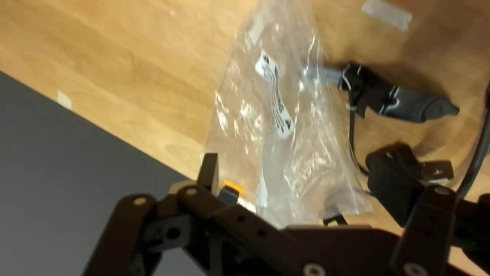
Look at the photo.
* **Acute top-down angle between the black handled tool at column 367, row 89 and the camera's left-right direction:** 16 deg
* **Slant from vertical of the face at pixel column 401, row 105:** 80 deg
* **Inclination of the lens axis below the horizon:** 53 deg
